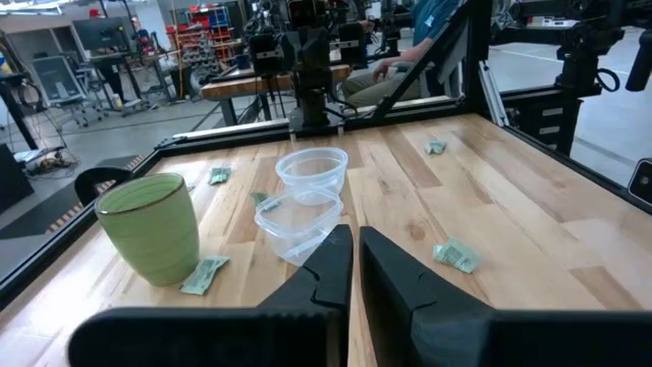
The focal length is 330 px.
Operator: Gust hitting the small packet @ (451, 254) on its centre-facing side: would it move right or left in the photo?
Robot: right
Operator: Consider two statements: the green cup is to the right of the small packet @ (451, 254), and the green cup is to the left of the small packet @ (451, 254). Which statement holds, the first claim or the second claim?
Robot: the second claim
